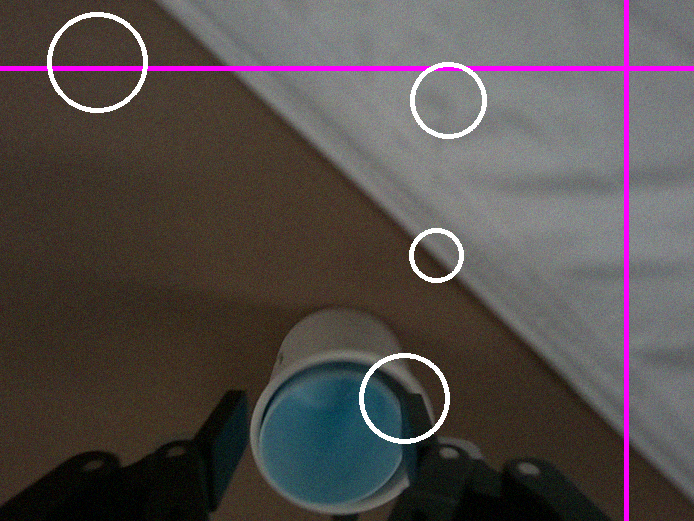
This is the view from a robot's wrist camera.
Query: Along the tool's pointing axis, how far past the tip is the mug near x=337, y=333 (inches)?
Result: 3.0 in
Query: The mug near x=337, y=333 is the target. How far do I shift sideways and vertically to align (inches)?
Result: right: 0.1 in, up: 0.6 in
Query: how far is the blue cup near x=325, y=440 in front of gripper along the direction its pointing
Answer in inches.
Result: 3.6 in
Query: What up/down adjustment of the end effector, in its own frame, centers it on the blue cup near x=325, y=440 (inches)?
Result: down: 2.2 in
